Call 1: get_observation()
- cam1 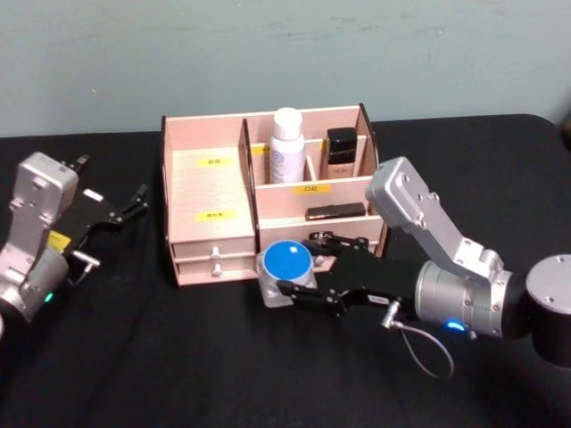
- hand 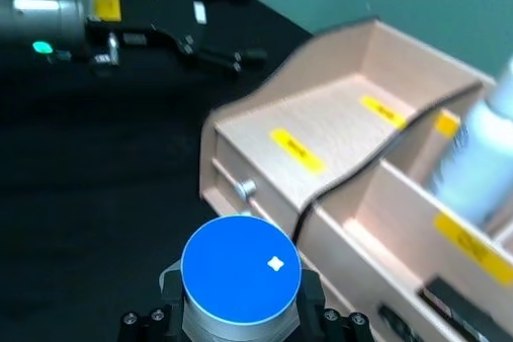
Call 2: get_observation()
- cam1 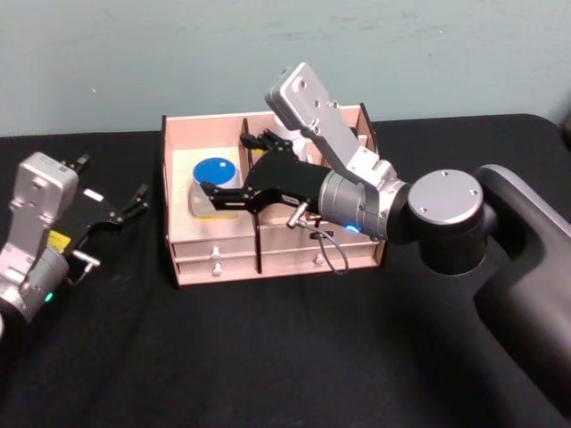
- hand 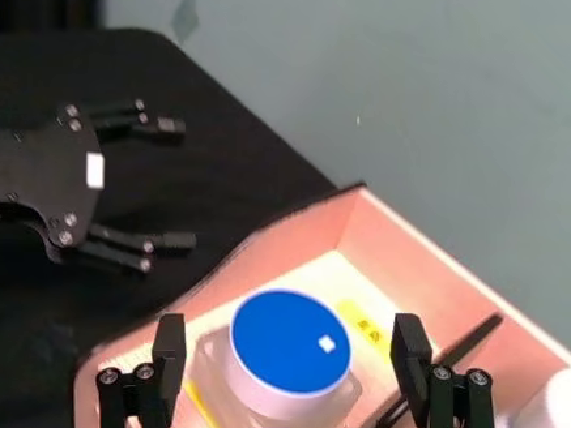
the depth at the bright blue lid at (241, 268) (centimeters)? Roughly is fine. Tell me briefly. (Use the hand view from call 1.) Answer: About 16cm from the camera.
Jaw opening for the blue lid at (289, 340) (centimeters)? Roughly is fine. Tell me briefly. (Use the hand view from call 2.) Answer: 5cm or so.
